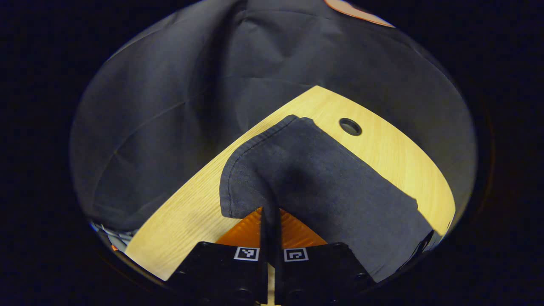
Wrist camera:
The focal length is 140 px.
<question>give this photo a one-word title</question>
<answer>fabric</answer>
<question>How big is the depth gap between the spot at pixel [363, 114] and the spot at pixel [355, 184], in cm? Round it.</question>
<answer>The spot at pixel [363, 114] is farther by 11 centimeters.</answer>
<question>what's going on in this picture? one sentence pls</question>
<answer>a gripper with something orange between its sides is over a piece of dark cloth lying on a light wooden surface, with black fabric behind it.</answer>
<question>Tell me the distance from the viewpoint to the spot at pixel [295, 152]. Report lengths in cm. Round it.</question>
<answer>I'd say 18 centimeters.</answer>
<question>Who's farther from the camera here, the spot at pixel [187, 127] or the spot at pixel [292, 174]?</question>
<answer>My answer is the spot at pixel [187, 127].</answer>
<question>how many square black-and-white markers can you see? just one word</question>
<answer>two</answer>
